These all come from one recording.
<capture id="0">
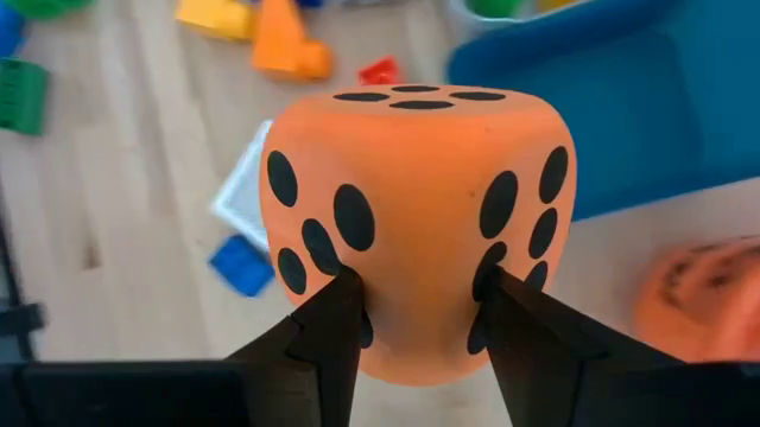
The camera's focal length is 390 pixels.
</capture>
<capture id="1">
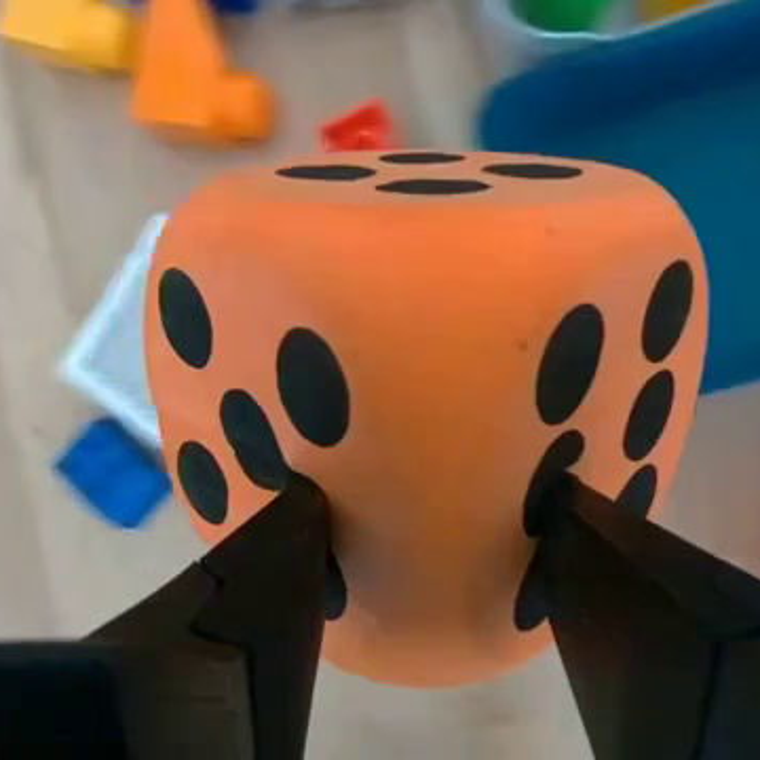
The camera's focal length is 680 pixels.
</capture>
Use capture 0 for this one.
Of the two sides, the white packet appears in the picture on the left.
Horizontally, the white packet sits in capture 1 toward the left.
